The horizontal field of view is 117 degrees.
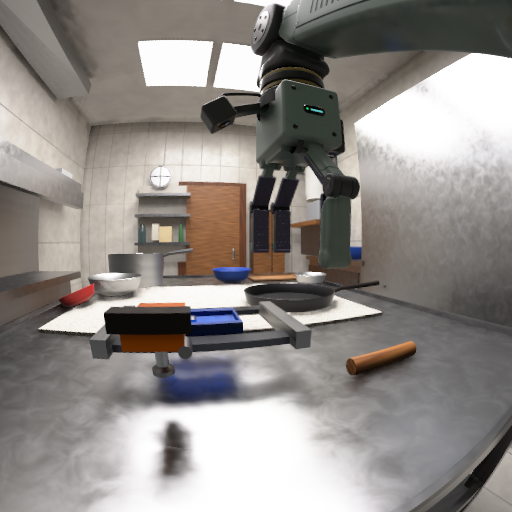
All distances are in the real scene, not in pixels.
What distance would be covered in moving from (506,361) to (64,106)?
418.7 centimetres

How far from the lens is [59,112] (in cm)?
210.0

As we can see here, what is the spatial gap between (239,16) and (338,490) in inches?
106.30

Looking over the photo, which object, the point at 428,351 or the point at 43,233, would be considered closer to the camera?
the point at 428,351

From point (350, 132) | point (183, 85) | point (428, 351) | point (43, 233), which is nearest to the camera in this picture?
point (428, 351)

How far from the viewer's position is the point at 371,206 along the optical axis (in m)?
2.125

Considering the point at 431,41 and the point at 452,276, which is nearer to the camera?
the point at 431,41

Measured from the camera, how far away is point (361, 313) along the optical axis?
2.672 ft

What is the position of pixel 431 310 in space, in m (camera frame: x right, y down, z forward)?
(0.663, 0.206, 0.773)

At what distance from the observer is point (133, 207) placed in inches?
136.64

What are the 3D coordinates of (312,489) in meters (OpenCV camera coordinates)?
(0.059, 0.246, 0.178)

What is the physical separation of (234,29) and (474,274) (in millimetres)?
2753

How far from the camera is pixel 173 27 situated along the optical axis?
1.541m

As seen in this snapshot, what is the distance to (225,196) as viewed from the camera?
3729 millimetres

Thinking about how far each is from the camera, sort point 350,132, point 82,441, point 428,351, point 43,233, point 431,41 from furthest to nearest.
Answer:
point 350,132
point 43,233
point 428,351
point 82,441
point 431,41

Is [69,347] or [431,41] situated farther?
[69,347]

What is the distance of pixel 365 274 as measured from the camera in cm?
223.9

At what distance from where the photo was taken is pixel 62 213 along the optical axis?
2638 mm

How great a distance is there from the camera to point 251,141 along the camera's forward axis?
12.760ft

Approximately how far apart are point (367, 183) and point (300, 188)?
2064mm

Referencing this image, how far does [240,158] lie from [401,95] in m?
2.748

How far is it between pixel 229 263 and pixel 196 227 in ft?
2.415

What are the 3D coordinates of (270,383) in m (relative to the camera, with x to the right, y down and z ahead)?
(0.027, 0.235, 0.422)
